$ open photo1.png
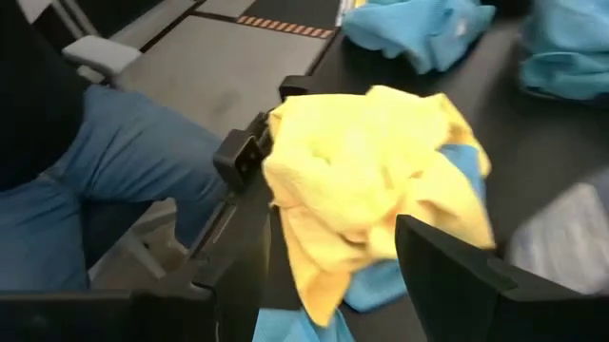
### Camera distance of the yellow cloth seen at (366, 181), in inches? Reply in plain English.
Approximately 9.8 inches.

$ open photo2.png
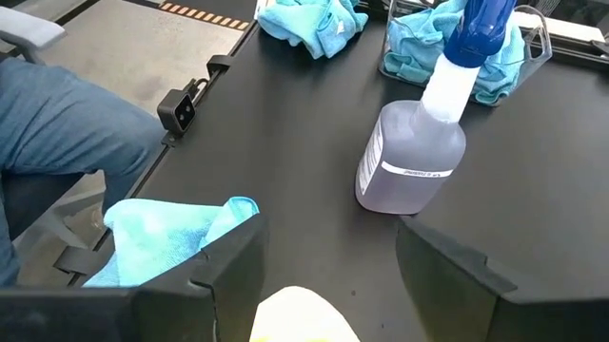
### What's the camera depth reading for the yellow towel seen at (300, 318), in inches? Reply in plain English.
Close to 9.2 inches.

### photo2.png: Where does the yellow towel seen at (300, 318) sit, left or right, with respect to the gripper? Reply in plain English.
I'd say left.

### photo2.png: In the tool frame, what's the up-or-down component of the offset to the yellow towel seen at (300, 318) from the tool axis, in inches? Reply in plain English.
Looks like 5.1 inches down.

